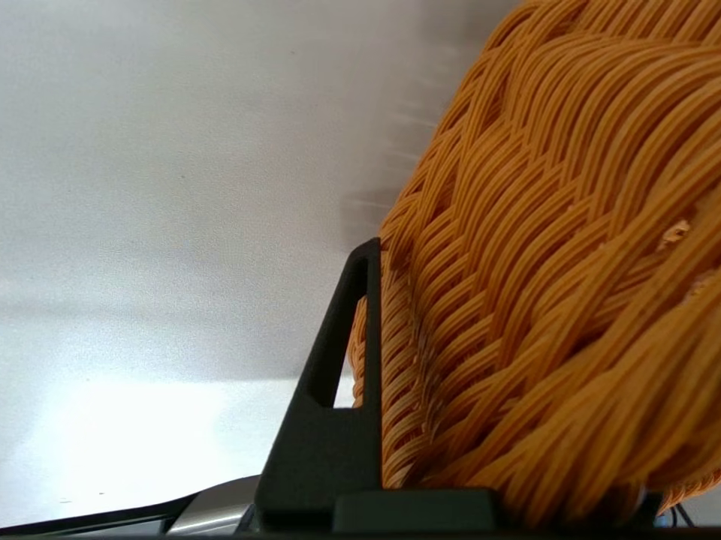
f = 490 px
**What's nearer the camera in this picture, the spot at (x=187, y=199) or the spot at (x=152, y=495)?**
The spot at (x=187, y=199).

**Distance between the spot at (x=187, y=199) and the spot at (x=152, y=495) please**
21 cm.

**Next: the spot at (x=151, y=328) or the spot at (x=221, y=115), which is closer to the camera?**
The spot at (x=221, y=115).

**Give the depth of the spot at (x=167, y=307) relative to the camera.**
16 cm.

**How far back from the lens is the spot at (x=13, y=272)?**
14 cm.

